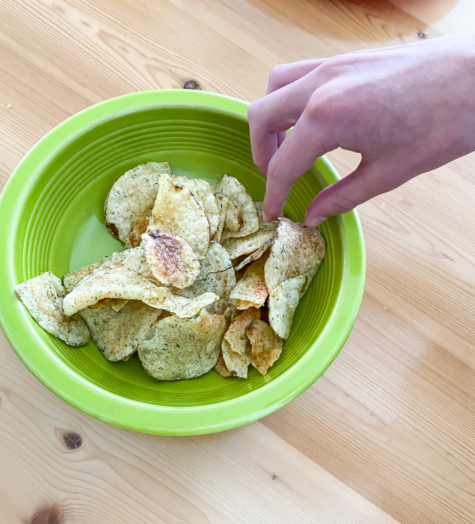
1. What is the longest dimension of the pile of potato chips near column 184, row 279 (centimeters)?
18.6
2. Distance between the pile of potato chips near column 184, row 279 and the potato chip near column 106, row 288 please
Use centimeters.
4.6
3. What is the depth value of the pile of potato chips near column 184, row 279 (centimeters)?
38.5
